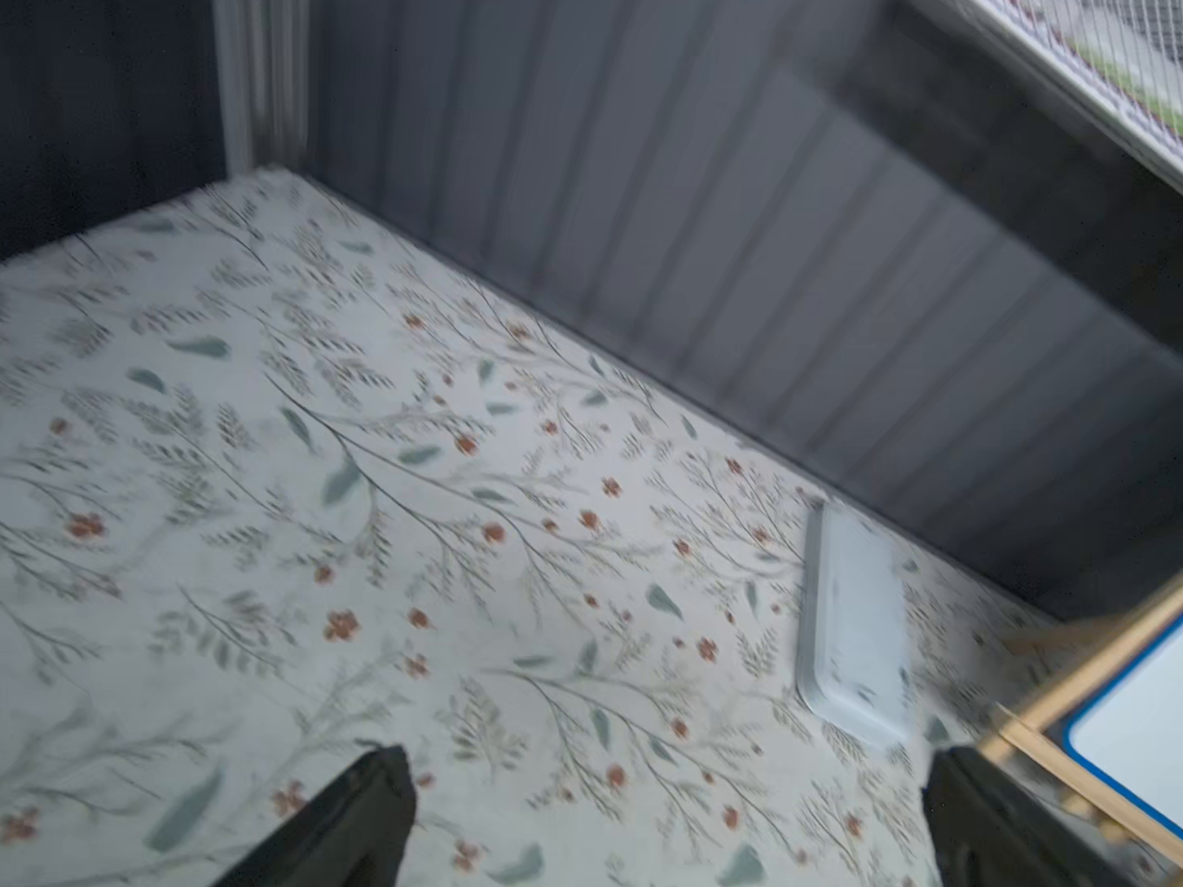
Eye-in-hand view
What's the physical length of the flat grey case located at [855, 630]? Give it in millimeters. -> About 201 millimeters
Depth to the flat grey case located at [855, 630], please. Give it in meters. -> About 0.440 meters
